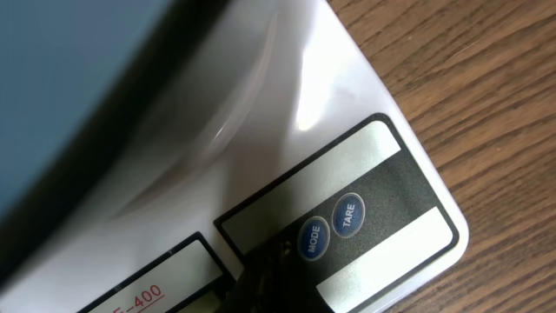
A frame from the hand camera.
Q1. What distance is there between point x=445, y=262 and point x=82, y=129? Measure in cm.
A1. It comes to 14.5 cm.

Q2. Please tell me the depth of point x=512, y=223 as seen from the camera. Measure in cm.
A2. Approximately 11.3 cm.

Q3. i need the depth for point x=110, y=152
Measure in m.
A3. About 0.105 m from the camera.

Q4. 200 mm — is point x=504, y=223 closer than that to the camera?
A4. Yep

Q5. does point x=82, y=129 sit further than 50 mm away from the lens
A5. Yep

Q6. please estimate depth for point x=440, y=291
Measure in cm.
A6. 11.4 cm, roughly.

